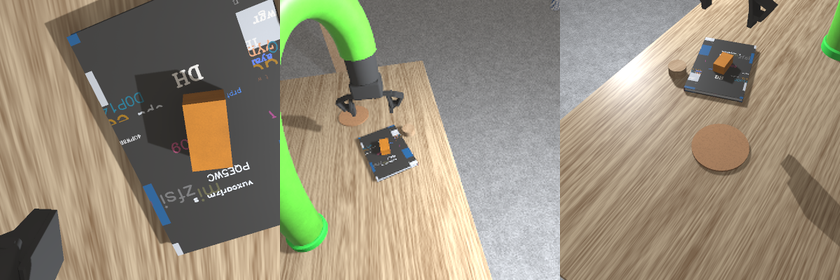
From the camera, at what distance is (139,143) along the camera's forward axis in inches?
10.71

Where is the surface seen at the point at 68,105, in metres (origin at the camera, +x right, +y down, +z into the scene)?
(-0.048, -0.023, 0.277)

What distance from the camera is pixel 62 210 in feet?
1.034

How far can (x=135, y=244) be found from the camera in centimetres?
32.1

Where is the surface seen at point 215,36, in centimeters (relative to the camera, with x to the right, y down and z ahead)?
(4.5, -6.1, 23.6)

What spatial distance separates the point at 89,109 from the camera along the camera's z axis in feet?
0.907

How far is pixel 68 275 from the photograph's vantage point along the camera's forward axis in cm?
34.2

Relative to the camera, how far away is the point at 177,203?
0.289 m

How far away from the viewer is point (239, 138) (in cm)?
26.2

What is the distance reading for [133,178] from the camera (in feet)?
0.971

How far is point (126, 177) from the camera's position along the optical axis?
0.972 feet

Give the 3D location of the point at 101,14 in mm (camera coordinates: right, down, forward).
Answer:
(-24, -77, 249)

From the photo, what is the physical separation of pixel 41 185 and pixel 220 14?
0.177 m
